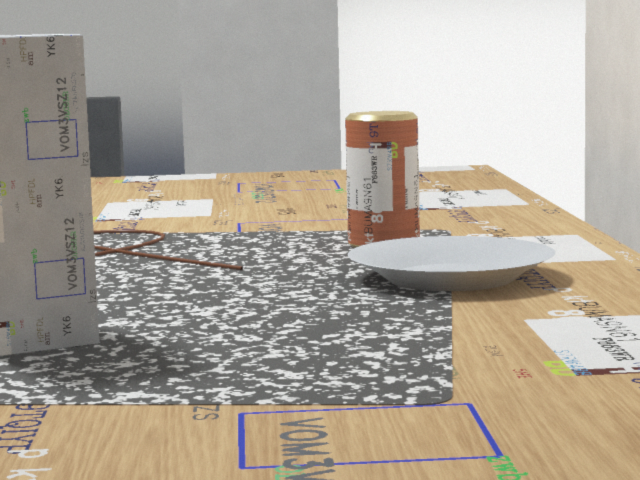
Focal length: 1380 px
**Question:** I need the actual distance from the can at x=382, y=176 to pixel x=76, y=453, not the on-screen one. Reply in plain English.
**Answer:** Straight line: 0.589m.

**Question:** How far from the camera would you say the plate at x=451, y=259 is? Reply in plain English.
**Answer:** Estimated at 1.150m.

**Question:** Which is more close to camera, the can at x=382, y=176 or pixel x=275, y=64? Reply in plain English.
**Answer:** The closer one is the can at x=382, y=176.

